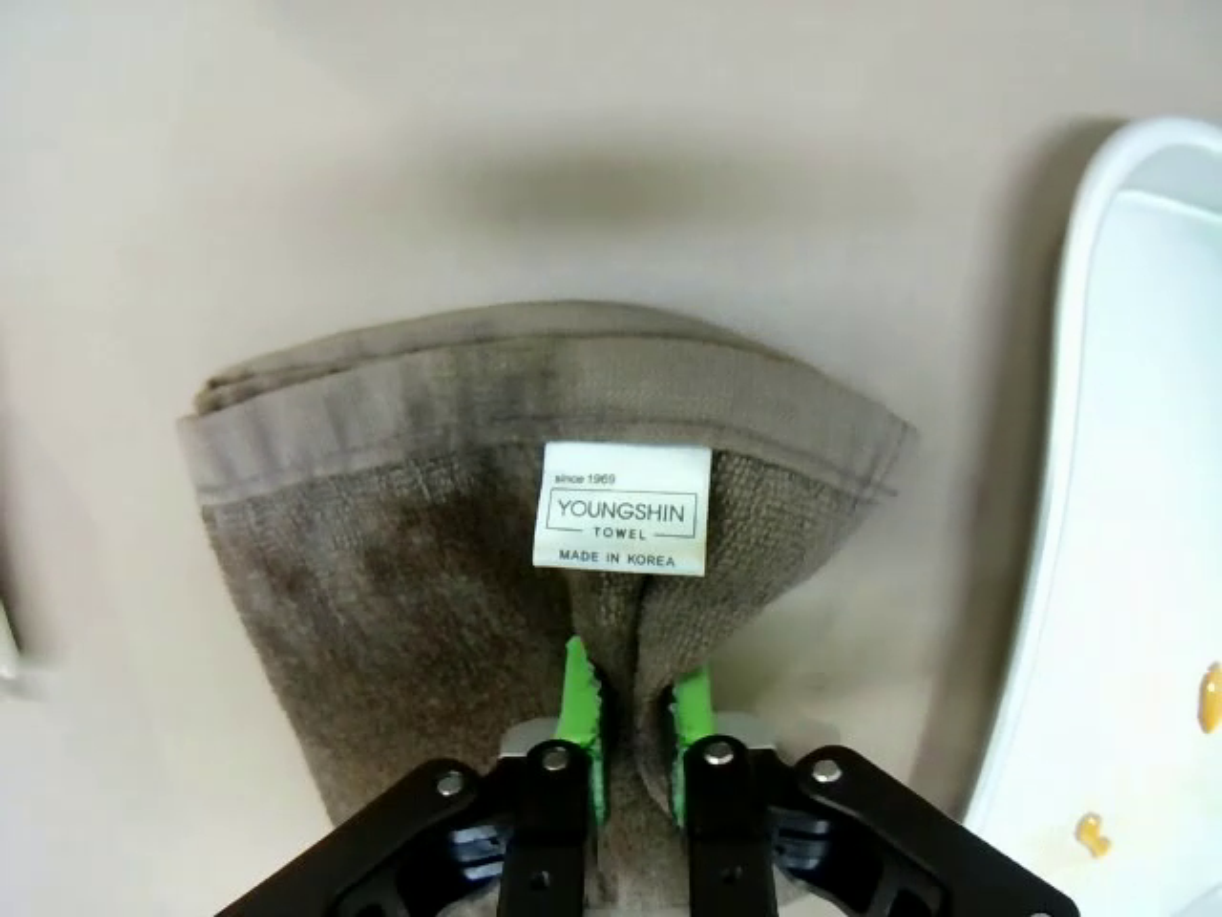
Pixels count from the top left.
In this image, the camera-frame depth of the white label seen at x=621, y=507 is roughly 5.1 inches.
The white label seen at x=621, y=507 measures 1.2 inches across.
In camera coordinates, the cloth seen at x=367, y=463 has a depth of 5.3 inches.
